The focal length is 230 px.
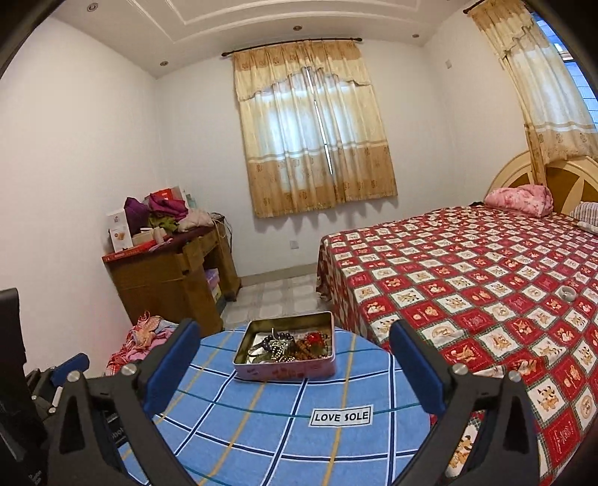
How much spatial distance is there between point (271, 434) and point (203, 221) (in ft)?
5.24

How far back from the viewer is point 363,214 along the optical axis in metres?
2.28

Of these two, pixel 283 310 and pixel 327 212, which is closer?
pixel 283 310

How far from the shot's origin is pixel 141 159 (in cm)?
161.9

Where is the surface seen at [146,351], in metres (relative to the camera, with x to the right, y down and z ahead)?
(-0.818, 0.540, 1.016)

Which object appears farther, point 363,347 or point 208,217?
point 208,217

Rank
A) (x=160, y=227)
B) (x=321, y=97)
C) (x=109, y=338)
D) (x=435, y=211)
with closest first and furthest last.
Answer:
(x=109, y=338)
(x=160, y=227)
(x=435, y=211)
(x=321, y=97)

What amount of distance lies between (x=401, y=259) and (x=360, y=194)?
58.08 inches

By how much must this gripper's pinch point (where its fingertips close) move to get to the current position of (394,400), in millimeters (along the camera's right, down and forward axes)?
(152, 180, 136)

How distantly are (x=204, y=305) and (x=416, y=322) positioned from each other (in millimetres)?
1291

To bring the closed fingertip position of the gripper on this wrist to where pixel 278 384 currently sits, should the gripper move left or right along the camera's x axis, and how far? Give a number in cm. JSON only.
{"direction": "left", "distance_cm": 2.6}

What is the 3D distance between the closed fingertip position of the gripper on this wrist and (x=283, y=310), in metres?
1.74

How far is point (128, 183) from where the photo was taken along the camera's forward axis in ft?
4.71

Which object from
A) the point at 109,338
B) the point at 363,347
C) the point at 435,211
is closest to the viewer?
the point at 363,347

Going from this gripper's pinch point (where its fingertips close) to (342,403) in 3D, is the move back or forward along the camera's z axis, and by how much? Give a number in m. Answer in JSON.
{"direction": "forward", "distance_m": 0.173}

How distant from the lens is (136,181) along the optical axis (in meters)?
1.55

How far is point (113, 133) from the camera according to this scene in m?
1.18

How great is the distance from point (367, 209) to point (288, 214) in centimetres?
82.3

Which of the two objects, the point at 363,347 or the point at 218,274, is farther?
the point at 218,274

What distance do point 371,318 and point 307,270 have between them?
187.4cm

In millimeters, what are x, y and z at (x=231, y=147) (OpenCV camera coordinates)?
(-600, -1074, 2047)

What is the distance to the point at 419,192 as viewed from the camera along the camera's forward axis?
2185mm

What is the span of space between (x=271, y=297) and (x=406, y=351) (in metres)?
2.04

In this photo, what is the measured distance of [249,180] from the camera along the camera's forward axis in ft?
6.94

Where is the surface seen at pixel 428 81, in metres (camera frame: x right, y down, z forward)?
(1.662, -2.105, 1.793)

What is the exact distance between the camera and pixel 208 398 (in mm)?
357

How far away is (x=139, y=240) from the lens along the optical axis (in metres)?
1.25
